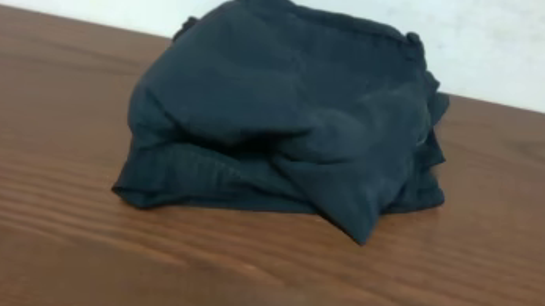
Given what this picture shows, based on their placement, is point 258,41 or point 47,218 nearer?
point 47,218

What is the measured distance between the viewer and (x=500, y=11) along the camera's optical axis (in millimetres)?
530

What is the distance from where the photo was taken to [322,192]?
35.7 cm

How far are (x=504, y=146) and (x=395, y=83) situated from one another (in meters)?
0.165

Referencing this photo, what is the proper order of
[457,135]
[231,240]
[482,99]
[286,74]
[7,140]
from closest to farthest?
[231,240] → [286,74] → [7,140] → [457,135] → [482,99]

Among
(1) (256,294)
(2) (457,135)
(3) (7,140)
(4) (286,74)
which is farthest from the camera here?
(2) (457,135)

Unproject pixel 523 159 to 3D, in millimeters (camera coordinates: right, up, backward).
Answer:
(250, -6, -479)

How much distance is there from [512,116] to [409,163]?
0.264 meters

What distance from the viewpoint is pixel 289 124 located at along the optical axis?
1.120 ft

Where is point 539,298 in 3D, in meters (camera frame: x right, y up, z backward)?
(0.181, -0.100, -0.323)

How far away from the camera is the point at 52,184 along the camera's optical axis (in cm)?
38.1

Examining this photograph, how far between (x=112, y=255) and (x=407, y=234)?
0.201m

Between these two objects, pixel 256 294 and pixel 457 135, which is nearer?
pixel 256 294

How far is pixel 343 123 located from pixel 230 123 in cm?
7.6

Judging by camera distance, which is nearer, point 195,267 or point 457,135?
point 195,267

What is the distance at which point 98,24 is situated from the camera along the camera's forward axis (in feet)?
2.099

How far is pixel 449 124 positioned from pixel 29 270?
0.402m

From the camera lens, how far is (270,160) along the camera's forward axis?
0.361 meters

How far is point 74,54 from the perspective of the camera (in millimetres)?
565

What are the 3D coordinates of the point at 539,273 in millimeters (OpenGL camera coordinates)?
(192, -87, -342)

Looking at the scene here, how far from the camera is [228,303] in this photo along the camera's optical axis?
0.303m

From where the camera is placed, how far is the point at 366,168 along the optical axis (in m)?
0.349

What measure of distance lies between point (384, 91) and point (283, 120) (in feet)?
0.340
